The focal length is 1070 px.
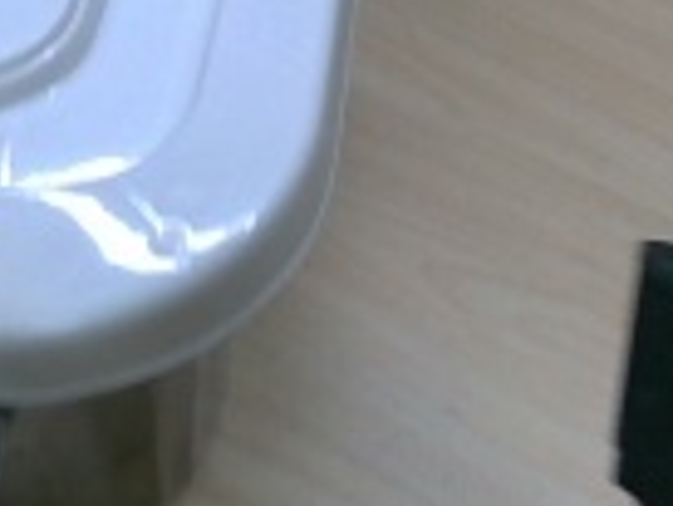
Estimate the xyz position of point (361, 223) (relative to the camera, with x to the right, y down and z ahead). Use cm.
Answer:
(0.5, -0.8, 29.1)

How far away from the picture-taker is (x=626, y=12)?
13.46 inches

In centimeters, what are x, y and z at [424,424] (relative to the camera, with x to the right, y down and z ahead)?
(2.0, 4.1, 26.1)

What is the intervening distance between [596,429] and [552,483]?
0.02m

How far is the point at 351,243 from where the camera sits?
0.944ft

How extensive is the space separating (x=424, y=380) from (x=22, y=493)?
0.330 ft

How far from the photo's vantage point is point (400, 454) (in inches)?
10.08

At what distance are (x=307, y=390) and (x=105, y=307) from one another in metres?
0.13

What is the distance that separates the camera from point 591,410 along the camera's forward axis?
266 mm

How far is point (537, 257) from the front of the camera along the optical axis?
0.29m

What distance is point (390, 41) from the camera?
0.33 meters

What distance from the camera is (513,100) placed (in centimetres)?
31.9

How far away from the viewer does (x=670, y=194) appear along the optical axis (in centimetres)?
30.4

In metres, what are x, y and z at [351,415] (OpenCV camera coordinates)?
(0.003, 0.039, 0.260)

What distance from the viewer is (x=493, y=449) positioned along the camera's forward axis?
25.9 centimetres

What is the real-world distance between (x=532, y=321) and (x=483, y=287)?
0.01 metres

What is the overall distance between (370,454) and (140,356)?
12.4 centimetres
